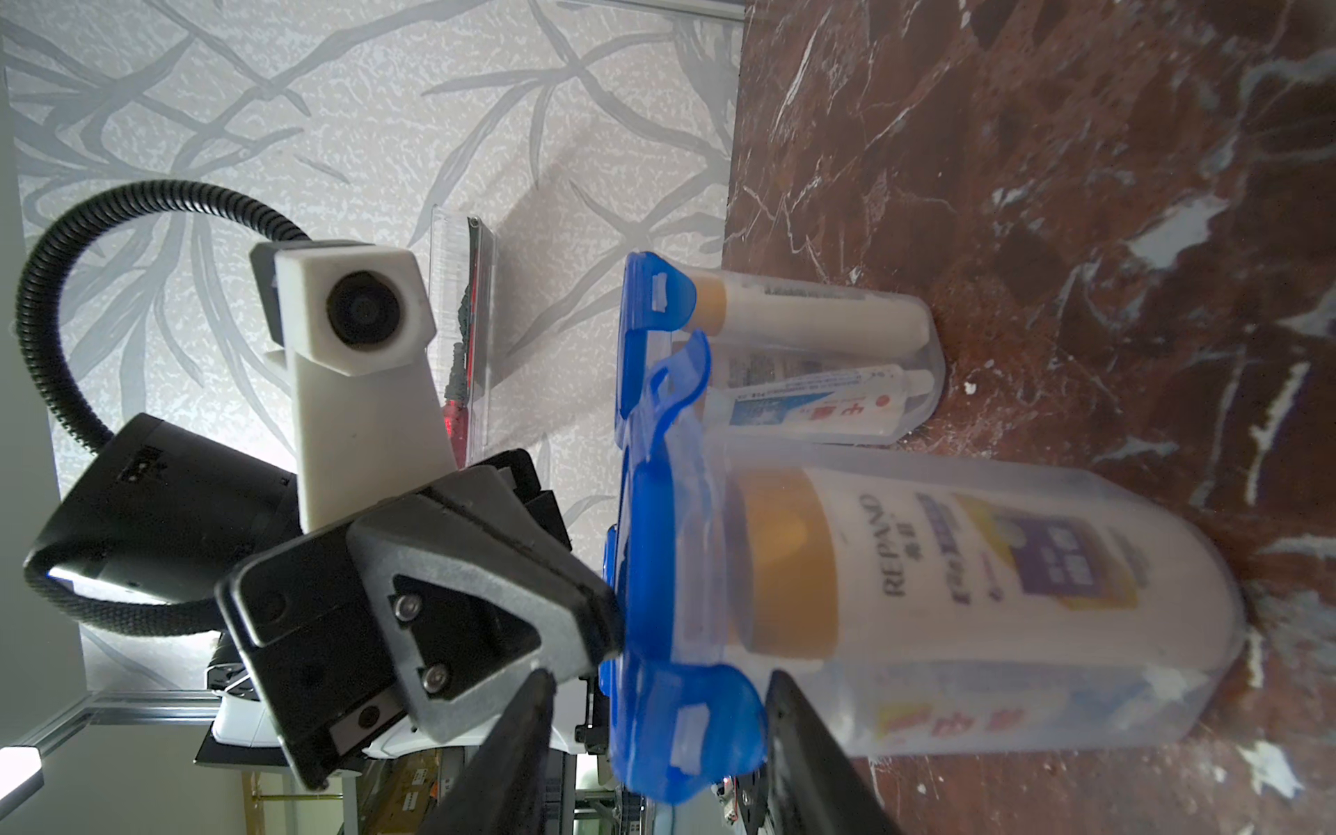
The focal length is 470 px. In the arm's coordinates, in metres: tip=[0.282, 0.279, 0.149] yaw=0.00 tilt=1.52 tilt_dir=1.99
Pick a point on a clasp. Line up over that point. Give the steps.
Clasp: pixel (687, 730)
Where the gripper would land: (869, 696)
Gap right in the image ≈ -0.004 m
Gap up in the image ≈ -0.007 m
Image right, in the arm's axes = (cos(yaw), sin(yaw)) = (cos(0.00), sin(0.00)) = (1.000, 0.000)
Image up, in the arm's axes = (-sin(yaw), cos(yaw)) = (0.000, 1.000)
Move = gap right * image right + gap up * image up = -0.004 * (1.000, 0.000) + (-0.007) * (0.000, 1.000) = (-0.004, -0.007) m
Goal = tip + move = (0.282, 0.279) + (-0.004, -0.007) = (0.278, 0.272) m
Length of the move = sqrt((-0.004)^2 + (-0.007)^2) = 0.008 m
Lined up before moving (within 0.02 m)? 0.008 < 0.02, so yes
